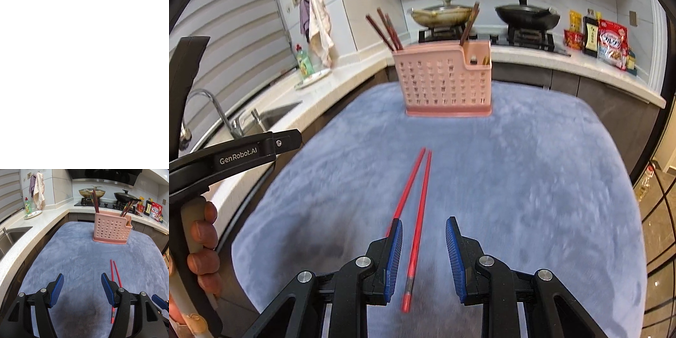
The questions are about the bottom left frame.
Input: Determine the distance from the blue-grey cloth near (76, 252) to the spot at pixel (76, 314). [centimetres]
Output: ~23.9cm
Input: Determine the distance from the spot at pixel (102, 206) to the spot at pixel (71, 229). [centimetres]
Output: ~48.8cm
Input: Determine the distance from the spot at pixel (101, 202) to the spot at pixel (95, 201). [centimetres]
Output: ~84.9cm
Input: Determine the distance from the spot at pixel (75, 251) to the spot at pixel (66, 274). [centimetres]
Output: ~11.1cm
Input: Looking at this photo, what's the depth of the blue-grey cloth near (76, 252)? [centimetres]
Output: ~33.8cm
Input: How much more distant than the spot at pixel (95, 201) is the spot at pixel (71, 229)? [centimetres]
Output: ~22.1cm
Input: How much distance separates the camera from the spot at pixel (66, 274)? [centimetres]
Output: ~26.6cm
